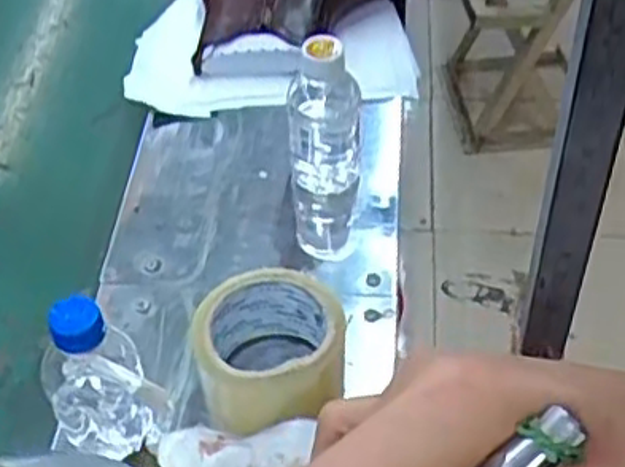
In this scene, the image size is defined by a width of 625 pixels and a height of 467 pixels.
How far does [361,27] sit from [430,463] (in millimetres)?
805

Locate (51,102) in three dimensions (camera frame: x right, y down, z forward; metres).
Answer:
(-0.268, -0.134, 0.936)

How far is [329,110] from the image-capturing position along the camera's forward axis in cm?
75.6

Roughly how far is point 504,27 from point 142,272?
192.9 centimetres

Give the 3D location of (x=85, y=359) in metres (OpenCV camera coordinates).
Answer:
(-0.136, 0.076, 0.537)

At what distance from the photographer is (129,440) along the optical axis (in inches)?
23.43

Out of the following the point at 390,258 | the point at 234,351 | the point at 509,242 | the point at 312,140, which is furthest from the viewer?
the point at 509,242

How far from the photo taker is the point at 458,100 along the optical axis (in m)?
2.54

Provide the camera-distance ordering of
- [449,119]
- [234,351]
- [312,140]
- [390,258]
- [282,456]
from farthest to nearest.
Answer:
[449,119], [390,258], [312,140], [234,351], [282,456]

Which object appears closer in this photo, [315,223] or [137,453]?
[137,453]

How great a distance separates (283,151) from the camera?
0.80 metres

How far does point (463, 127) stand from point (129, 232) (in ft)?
5.53

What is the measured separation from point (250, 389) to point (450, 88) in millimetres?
2004

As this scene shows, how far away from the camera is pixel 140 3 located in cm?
122.5

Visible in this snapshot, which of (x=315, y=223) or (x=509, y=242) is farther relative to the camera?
(x=509, y=242)

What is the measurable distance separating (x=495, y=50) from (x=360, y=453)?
7.944 ft

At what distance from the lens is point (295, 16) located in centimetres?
92.7

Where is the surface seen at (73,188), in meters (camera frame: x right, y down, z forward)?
(-0.219, -0.041, 0.831)

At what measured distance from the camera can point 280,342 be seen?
0.67 metres

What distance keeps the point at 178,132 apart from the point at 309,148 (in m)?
0.15

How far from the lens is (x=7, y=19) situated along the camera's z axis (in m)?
1.31

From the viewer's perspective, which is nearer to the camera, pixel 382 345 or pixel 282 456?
pixel 282 456

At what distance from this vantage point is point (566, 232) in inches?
20.93
